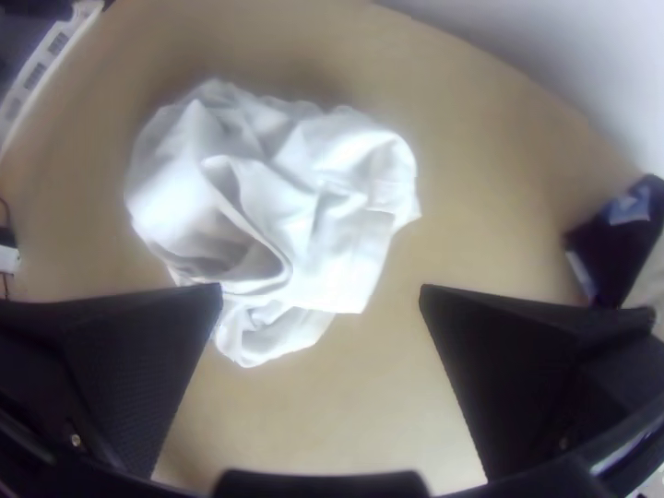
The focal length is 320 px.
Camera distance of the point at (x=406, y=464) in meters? Approximately 0.258 meters.
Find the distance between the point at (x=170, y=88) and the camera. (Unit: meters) Approximately 0.350 meters.
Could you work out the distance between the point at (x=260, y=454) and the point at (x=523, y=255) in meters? Approximately 0.331 meters.
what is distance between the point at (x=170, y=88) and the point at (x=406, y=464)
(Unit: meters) Approximately 0.532 meters.
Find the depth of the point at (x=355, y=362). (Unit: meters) Approximately 0.279 meters.
